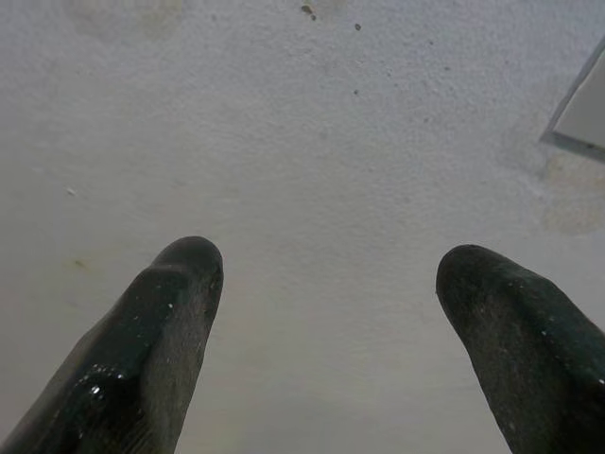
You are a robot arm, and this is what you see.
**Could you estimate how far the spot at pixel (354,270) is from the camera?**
approx. 0.281 meters

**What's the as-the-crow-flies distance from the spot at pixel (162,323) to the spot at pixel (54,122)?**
approx. 0.247 meters

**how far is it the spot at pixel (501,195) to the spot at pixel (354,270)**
approx. 0.110 meters

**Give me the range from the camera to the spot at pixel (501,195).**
approx. 0.245 meters

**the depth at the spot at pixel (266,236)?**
approx. 0.275 meters

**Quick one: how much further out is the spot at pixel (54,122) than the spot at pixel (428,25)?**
approx. 0.043 meters

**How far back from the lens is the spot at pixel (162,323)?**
approx. 0.063 meters

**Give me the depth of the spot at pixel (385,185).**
approx. 0.249 meters

